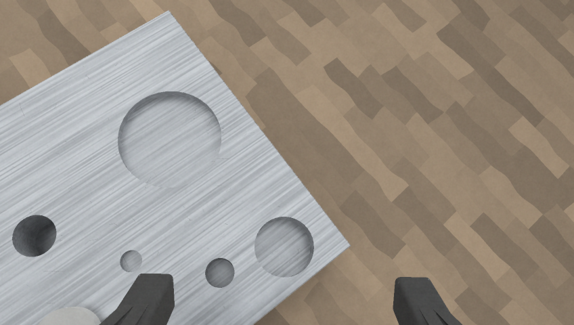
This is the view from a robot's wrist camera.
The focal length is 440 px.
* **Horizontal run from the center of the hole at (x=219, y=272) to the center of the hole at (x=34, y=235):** 0.09 m
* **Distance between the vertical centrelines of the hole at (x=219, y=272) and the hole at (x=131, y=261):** 0.04 m
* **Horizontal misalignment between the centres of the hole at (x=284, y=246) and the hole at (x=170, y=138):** 0.08 m
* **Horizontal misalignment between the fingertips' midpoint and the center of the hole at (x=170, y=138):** 0.09 m
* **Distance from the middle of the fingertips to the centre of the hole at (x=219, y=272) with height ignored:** 0.02 m
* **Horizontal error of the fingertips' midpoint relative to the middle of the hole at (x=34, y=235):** 0.11 m
